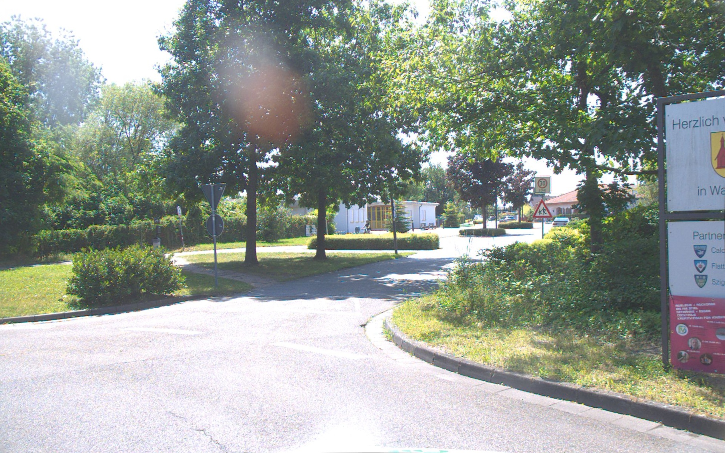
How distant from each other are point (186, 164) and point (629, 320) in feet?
52.4

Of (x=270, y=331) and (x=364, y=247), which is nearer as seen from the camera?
(x=270, y=331)

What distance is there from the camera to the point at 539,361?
6517 millimetres

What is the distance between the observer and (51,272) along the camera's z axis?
2029 centimetres

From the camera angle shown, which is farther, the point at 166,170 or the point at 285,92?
the point at 166,170

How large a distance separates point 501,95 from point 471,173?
36.9 m

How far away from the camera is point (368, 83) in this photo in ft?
63.8

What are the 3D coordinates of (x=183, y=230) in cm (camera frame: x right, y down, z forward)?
(-1130, 44, 3730)

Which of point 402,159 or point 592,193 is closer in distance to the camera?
point 592,193

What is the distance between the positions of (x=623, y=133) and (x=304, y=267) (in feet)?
48.6

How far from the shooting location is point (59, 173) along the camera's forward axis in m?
26.8

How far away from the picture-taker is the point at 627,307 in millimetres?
8729

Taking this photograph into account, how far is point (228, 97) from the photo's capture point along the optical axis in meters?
19.9

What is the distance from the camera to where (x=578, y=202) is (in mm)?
14953

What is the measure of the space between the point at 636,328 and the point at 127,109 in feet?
138

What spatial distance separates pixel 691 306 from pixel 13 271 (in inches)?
859

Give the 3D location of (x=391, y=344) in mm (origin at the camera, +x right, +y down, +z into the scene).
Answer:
(325, 1610, 8484)

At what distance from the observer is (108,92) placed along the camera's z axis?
42.5 m

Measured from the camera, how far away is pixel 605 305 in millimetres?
8601

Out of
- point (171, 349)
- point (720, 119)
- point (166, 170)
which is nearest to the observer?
point (720, 119)

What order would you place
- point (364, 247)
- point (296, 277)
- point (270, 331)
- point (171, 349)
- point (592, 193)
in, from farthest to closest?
point (364, 247)
point (296, 277)
point (592, 193)
point (270, 331)
point (171, 349)

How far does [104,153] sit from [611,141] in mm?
36967

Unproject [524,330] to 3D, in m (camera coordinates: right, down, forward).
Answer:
(2.07, 1.36, 8.10)
